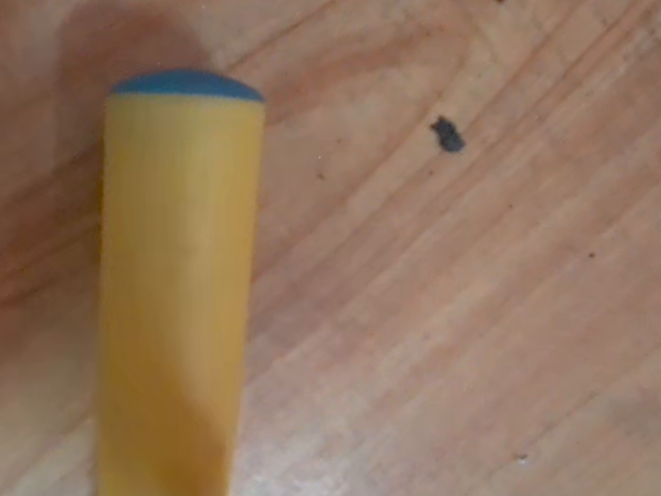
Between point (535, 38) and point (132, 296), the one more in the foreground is point (132, 296).
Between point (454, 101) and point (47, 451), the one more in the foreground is point (47, 451).
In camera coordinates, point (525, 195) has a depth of 14.8 cm.
